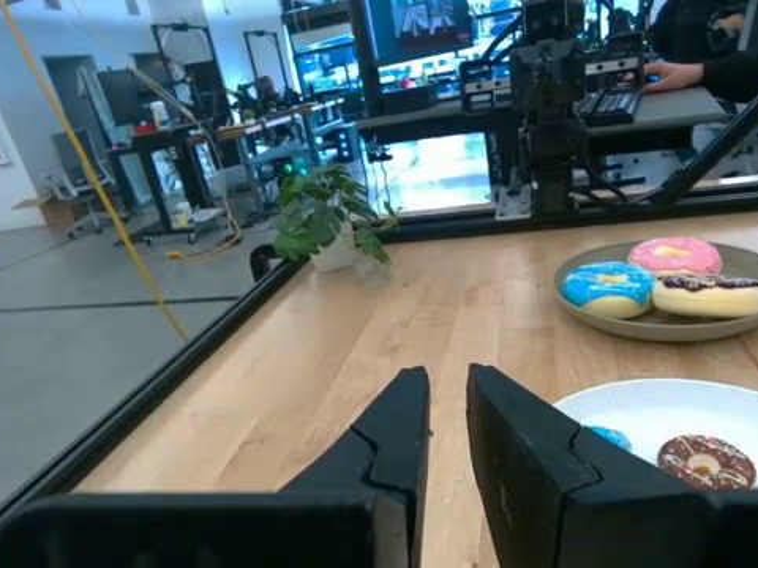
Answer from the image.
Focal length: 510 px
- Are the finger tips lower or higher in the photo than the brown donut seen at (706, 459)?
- The finger tips are higher in the photo.
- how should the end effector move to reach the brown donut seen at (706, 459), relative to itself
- Shift 15.7 centimeters right, 12.3 centimeters down and 12.8 centimeters forward.
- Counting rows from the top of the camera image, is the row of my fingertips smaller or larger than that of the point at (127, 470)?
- The row number is smaller for the fingertips.
